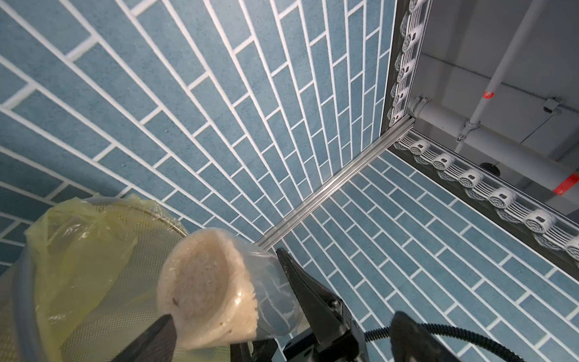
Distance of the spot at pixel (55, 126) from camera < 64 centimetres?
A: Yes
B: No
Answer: A
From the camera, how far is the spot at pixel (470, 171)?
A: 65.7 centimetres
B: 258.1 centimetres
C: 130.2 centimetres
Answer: A
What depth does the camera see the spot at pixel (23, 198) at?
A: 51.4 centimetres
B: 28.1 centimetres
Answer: B
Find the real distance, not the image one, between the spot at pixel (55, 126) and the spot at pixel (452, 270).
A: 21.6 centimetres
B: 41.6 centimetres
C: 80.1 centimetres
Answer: C
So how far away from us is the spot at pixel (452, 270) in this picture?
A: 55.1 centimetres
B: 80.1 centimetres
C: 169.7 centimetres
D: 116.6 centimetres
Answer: A
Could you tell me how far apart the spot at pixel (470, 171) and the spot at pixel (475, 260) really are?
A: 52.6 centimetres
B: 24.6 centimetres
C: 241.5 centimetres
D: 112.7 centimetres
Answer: B
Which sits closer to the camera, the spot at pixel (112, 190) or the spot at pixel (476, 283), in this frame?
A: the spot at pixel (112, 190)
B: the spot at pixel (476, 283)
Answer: A
